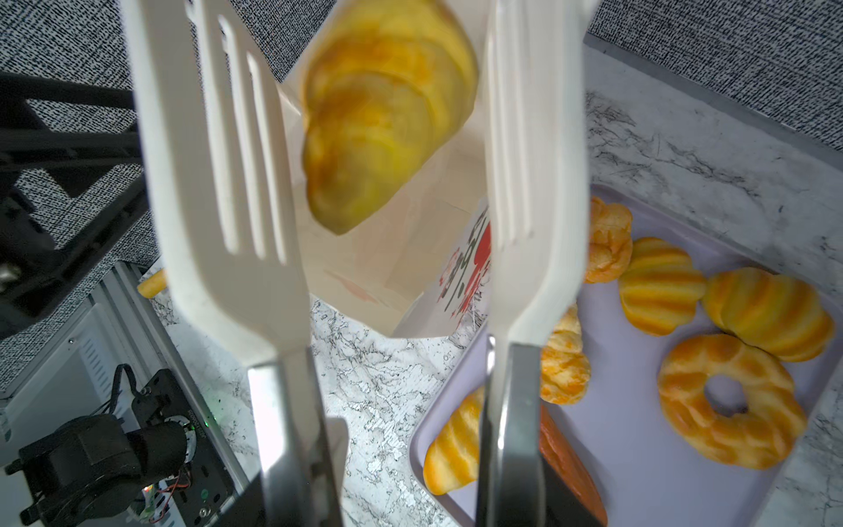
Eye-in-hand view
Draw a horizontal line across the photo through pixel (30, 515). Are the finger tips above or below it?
above
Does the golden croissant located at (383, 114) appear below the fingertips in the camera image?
no
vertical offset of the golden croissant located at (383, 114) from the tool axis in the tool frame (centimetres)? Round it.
up 8
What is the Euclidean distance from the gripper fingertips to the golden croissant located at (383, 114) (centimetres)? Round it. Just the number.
9
